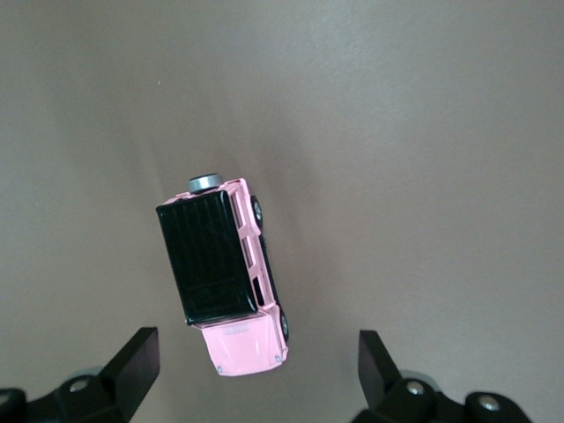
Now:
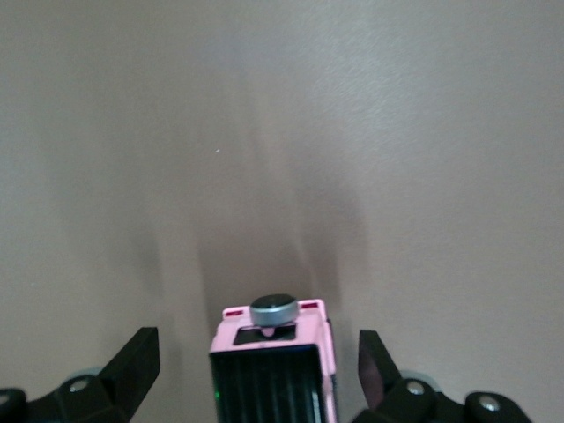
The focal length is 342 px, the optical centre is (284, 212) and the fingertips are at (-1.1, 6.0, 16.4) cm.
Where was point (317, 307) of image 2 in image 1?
[239, 182]
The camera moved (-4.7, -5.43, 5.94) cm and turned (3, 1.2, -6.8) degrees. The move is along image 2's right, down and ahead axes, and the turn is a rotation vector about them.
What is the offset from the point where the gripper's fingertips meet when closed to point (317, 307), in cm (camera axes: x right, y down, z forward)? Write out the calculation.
Match in image 1: (239, 182)
Lens distortion: small
Without the rotation = (239, 182) rotated by (-3, -1.2, 6.8) degrees = (235, 194)
Shift in y = 194 - 307 = -113 px
Pixels from centre = 194 - 212 = -18 px
Depth = (focal length * move down - pixels from centre * move ahead) / shift = (342 * (-5.43) - (-18) * 5.94) / (-113) = (-1857.06 - (-106.92)) / (-113) = -1750.14 / (-113) = 15.5 cm
Right of the camera = (x - centre x) * depth / focal length = (317 - 284) * 15.5 / 342 = 1.5 cm
Down from the camera = (y - centre y) * depth / focal length = (307 - 212) * 15.5 / 342 = 4.3 cm
From the fingertips = (right, down, depth) - fingertips = (1.5, 4.3, 15.5) - (-1.1, 6.0, 16.4) = (2.6, -1.7, -0.9) cm
Is that point where the fingertips would close? maybe
